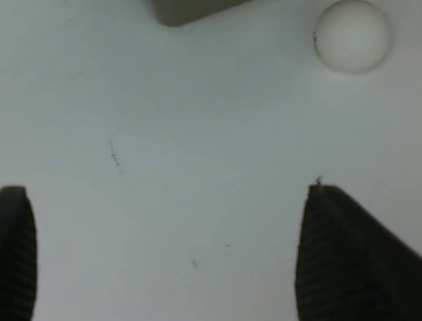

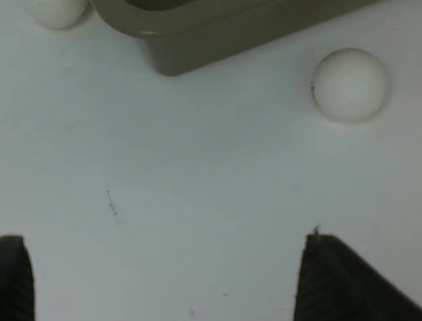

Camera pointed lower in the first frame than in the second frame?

yes

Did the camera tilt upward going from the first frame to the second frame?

yes

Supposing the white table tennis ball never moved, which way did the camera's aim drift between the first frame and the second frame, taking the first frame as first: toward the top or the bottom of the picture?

the top

